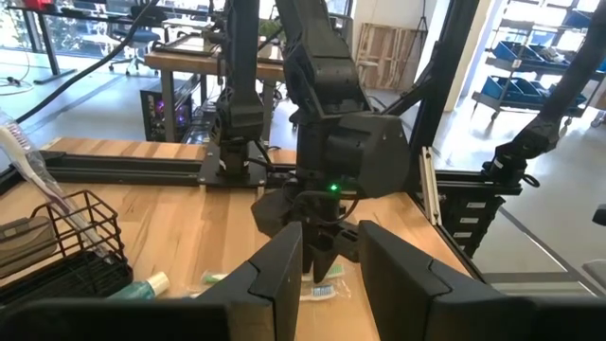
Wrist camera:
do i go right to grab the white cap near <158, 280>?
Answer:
no
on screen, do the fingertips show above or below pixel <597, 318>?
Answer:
above
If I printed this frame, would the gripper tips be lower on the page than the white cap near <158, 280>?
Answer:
no
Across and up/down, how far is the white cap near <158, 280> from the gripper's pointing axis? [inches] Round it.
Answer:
left by 7 and down by 7
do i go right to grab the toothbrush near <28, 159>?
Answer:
no
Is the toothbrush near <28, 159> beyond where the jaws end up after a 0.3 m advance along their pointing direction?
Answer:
no
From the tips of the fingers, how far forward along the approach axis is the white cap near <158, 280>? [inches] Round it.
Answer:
8
